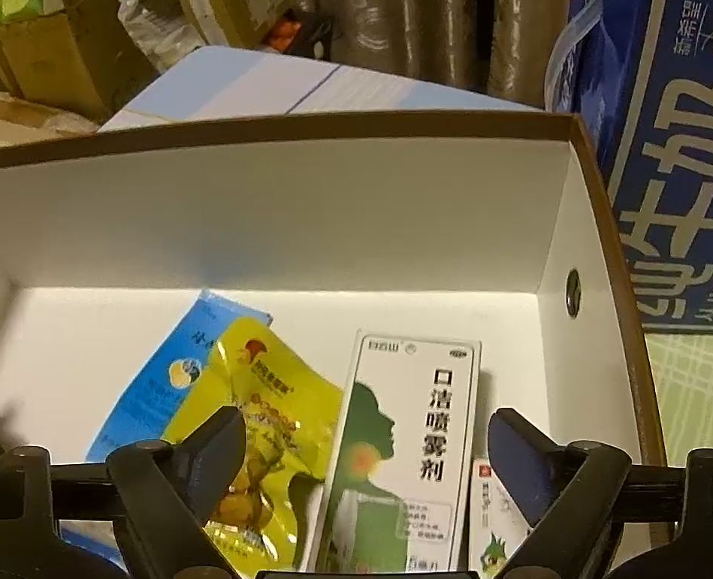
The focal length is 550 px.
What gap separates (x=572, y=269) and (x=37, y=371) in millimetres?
295

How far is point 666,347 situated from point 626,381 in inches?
5.71

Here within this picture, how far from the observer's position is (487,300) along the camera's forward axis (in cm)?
29.2

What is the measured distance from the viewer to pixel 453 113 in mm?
209

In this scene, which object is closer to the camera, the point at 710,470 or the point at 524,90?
the point at 710,470

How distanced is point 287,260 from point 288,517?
129mm

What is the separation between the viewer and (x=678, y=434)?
9.32 inches

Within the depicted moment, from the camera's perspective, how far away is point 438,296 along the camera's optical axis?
0.297 meters

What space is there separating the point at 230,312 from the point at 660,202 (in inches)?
8.71

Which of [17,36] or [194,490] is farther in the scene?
[17,36]

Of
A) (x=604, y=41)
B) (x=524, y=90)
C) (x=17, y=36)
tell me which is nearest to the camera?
(x=604, y=41)

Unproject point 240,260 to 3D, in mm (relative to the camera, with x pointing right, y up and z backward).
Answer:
(-61, 15, -290)

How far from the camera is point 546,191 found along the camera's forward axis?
9.02 inches

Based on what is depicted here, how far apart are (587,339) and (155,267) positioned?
226mm

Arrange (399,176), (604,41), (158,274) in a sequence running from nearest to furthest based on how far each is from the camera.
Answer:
1. (604,41)
2. (399,176)
3. (158,274)

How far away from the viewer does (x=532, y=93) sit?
4.331 feet

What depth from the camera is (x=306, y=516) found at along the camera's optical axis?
21.9cm

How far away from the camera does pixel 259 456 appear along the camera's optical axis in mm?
236

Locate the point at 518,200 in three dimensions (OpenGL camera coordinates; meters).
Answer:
(0.070, 0.039, -0.235)

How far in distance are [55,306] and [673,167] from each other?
34.5cm

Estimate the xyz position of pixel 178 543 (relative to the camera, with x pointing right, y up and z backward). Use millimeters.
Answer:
(-23, -33, -65)

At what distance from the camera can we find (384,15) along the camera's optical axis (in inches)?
56.53

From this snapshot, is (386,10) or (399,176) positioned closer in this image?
(399,176)
